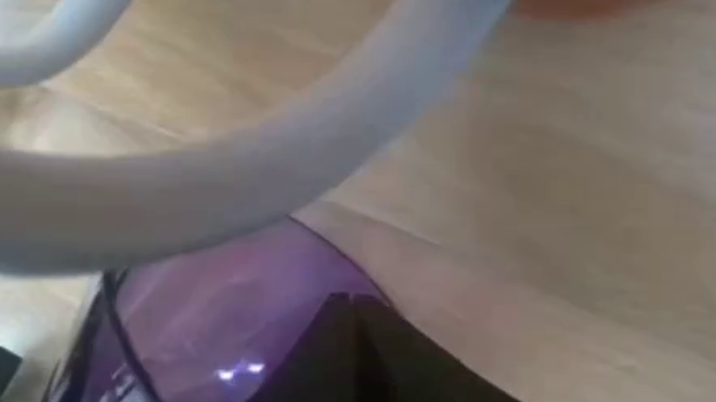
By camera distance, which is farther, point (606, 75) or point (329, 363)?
point (606, 75)

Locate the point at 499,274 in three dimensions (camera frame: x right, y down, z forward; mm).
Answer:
(36, 19, 138)

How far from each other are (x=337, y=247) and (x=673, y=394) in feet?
0.295

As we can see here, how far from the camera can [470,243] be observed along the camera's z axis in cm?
14.2

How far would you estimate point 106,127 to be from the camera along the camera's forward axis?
20.7 centimetres

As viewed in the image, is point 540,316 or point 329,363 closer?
point 329,363

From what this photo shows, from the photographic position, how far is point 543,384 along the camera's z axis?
0.132 metres

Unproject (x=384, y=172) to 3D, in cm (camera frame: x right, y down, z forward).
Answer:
(0.7, -0.8, 15.4)

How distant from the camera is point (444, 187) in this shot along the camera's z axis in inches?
5.75

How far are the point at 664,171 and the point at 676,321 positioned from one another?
1.32 inches

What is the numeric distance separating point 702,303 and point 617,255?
0.062 ft

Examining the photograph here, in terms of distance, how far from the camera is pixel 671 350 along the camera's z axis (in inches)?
4.79

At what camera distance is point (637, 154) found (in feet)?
0.415

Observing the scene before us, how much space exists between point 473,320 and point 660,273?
0.044m

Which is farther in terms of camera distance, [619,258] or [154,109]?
[154,109]

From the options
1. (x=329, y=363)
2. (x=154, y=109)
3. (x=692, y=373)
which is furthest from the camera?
(x=154, y=109)

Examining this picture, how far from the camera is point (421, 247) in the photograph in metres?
0.148

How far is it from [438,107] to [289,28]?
0.191 ft

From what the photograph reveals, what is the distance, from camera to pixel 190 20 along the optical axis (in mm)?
190

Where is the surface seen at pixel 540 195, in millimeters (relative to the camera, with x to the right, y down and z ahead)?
(45, -1, 135)

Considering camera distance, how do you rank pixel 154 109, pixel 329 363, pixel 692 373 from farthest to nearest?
pixel 154 109 → pixel 692 373 → pixel 329 363

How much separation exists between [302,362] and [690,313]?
0.310 ft

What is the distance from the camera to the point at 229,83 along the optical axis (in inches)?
7.14
